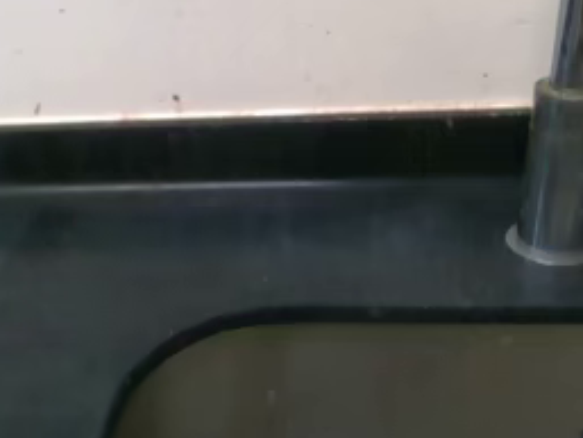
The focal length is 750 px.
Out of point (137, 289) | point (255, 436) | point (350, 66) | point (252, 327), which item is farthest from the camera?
point (350, 66)

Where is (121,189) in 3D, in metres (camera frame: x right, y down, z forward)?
(-0.117, -0.020, 0.499)

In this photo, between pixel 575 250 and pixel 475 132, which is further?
pixel 475 132

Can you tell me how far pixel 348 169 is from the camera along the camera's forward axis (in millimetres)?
494

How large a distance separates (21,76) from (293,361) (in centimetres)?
27.6

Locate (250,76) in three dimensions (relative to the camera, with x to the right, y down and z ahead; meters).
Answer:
(-0.027, -0.093, 0.478)

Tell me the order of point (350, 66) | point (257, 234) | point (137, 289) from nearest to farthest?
1. point (137, 289)
2. point (257, 234)
3. point (350, 66)

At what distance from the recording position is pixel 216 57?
0.47 metres

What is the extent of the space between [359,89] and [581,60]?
14.8cm

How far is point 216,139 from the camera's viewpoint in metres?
0.49

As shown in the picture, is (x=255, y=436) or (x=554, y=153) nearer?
(x=255, y=436)

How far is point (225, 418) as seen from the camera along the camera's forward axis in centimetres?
32.3

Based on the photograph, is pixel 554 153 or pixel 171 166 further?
pixel 171 166

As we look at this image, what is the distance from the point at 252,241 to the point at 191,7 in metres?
0.15

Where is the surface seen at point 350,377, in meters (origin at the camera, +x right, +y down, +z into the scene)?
(0.026, 0.072, 0.348)

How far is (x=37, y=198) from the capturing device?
1.624 feet

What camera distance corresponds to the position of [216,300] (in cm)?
39.0

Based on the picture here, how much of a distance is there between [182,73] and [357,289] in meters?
0.19

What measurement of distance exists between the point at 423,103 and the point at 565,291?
0.511ft

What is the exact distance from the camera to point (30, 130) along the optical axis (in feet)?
1.60

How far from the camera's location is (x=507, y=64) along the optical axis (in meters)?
0.47

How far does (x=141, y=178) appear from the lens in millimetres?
501

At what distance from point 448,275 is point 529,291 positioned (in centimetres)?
4.0
